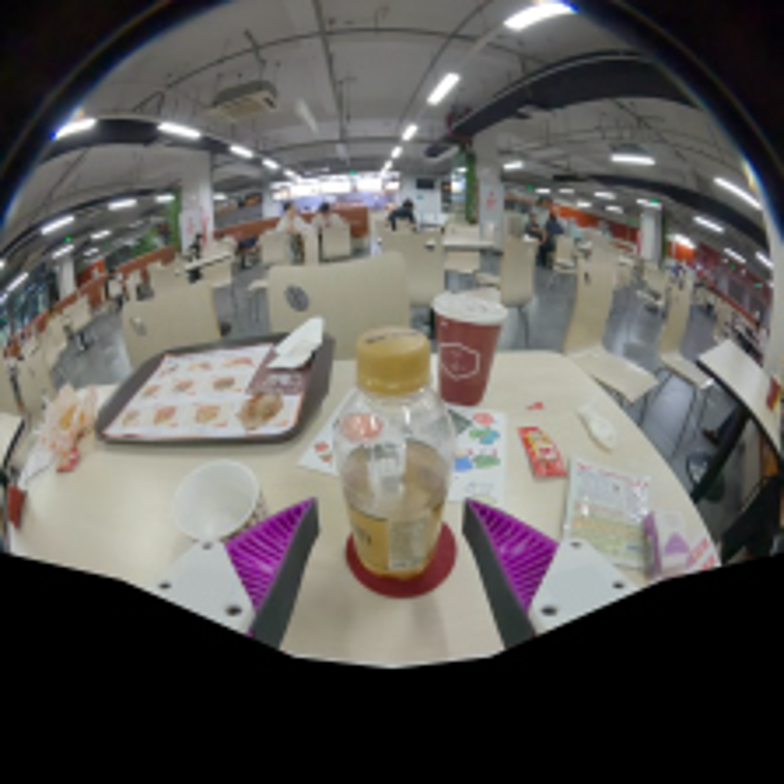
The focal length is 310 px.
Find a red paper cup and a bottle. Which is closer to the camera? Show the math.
Red paper cup: pixel (467, 327), depth ≈ 31.4 cm
Bottle: pixel (393, 442), depth ≈ 11.8 cm
Depths: 11.8 < 31.4
Closer: bottle
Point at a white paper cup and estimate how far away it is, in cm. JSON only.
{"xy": [215, 498], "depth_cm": 21.3}
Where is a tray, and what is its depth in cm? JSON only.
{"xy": [320, 376], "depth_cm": 39.6}
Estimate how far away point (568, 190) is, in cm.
543.7
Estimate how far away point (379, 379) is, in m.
0.114
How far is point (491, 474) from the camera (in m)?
0.291
